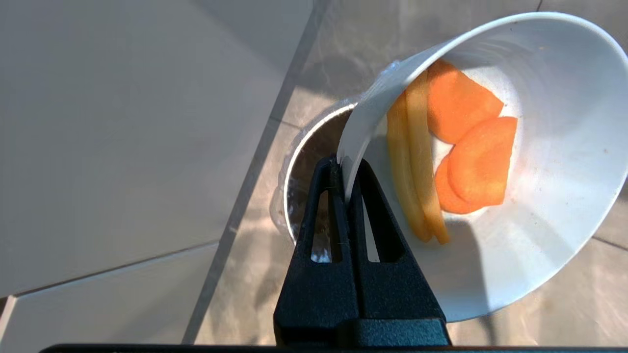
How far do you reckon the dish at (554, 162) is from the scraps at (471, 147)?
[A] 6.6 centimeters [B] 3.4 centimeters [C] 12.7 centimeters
[B]
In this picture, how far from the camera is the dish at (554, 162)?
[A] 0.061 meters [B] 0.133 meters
[B]
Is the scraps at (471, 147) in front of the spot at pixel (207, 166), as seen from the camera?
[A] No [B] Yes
[B]
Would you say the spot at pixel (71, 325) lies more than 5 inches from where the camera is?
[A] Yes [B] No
[A]
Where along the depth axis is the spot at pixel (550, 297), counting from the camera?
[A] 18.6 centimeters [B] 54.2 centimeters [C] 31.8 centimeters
[B]
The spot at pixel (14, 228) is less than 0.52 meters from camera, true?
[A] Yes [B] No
[A]
